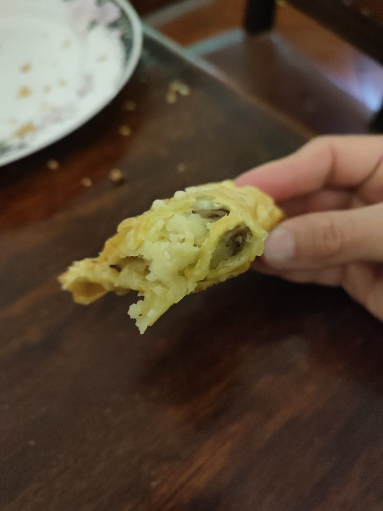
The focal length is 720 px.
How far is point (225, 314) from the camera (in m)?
0.31
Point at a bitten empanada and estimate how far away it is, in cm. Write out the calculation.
Location: (177, 248)
Edge pixels: (73, 297), (274, 203)
Span in pixels = sqrt((274 - 73)^2 + (297 - 203)^2) = 222 px
True span: about 7.5 cm
Depth = focal length * true span / span in pixels = 720 * 7.5 / 222 = 24.3 cm
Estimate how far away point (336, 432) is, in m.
0.28
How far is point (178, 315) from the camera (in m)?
0.31
